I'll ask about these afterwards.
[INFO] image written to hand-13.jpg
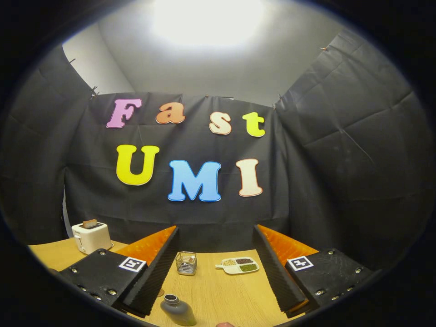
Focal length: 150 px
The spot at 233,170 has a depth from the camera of 37.7 inches.
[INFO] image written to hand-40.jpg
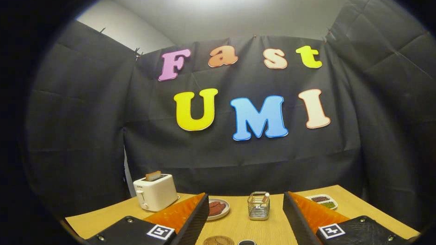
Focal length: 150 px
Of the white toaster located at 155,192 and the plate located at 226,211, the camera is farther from the white toaster.
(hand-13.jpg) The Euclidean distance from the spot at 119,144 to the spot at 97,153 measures 8.1 inches.
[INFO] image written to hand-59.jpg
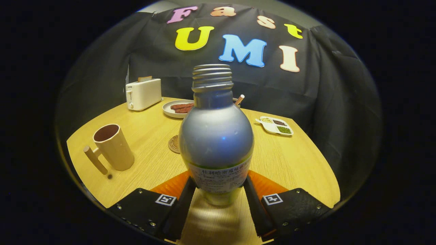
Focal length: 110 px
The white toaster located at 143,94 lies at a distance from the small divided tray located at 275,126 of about 26.2 inches.
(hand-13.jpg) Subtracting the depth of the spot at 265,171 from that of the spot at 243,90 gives 46.3 inches.
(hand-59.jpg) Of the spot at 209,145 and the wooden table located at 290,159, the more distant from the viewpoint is the wooden table located at 290,159.
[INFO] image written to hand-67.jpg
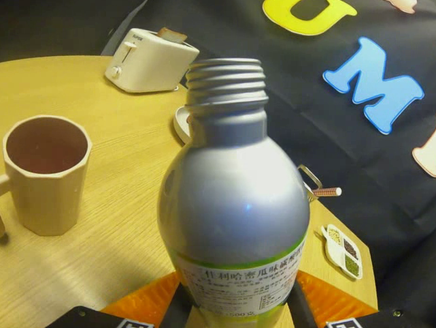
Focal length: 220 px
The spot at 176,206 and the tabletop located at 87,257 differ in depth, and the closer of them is the spot at 176,206.
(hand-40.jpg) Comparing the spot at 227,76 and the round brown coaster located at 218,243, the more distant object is the spot at 227,76.
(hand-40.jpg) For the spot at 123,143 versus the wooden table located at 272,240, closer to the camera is the wooden table located at 272,240.
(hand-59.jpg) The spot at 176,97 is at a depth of 32.0 inches.
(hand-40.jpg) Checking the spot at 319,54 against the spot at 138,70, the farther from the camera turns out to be the spot at 138,70.
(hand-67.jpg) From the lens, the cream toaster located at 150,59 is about 17.7 inches away.
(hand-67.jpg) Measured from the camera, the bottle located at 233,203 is 2.7 inches away.
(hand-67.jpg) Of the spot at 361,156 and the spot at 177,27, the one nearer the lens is the spot at 361,156.
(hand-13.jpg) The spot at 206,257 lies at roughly 24.3 inches from the camera.
